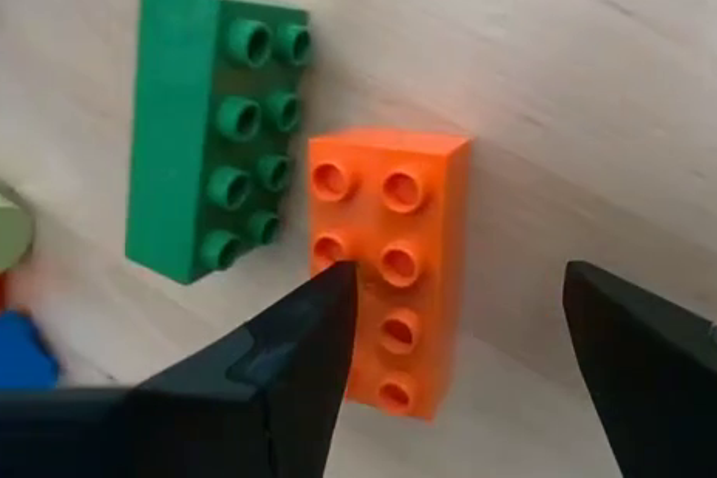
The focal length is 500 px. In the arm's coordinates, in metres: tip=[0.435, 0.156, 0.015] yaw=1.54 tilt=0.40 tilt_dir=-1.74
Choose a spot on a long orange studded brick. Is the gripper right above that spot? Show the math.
Long orange studded brick: at (390, 269)
Going straight down, the gripper lands at: (486, 260)
Error right in the picture: about -0.014 m
Error up in the picture: about 0.006 m
Picture right, in the arm's axes = (cos(yaw), sin(yaw)) = (cos(1.54), sin(1.54)) = (0.031, 1.000)
Picture up, in the arm's axes = (-sin(yaw), cos(yaw)) = (-1.000, 0.031)
Move = error right * picture right + error up * picture up = -0.014 * (0.031, 1.000) + 0.006 * (-1.000, 0.031) = (-0.006, -0.014) m
Target = tip + move = (0.435, 0.156) + (-0.006, -0.014) = (0.429, 0.142) m
Distance to move = sqrt((-0.006)^2 + (-0.014)^2) = 0.015 m
Lined up (within 0.02 m)? 0.015 < 0.02, so yes
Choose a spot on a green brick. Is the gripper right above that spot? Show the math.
Green brick: at (217, 130)
Going straight down, the gripper lands at: (486, 260)
Error right in the picture: about -0.051 m
Error up in the picture: about 0.032 m
Picture right, in the arm's axes = (cos(yaw), sin(yaw)) = (cos(1.54), sin(1.54)) = (0.031, 1.000)
Picture up, in the arm's axes = (-sin(yaw), cos(yaw)) = (-1.000, 0.031)
Move = error right * picture right + error up * picture up = -0.051 * (0.031, 1.000) + 0.032 * (-1.000, 0.031) = (-0.034, -0.050) m
Target = tip + move = (0.435, 0.156) + (-0.034, -0.050) = (0.401, 0.106) m
Distance to move = sqrt((-0.034)^2 + (-0.050)^2) = 0.060 m
Lined up (within 0.02 m)? 0.060 >= 0.02, so no
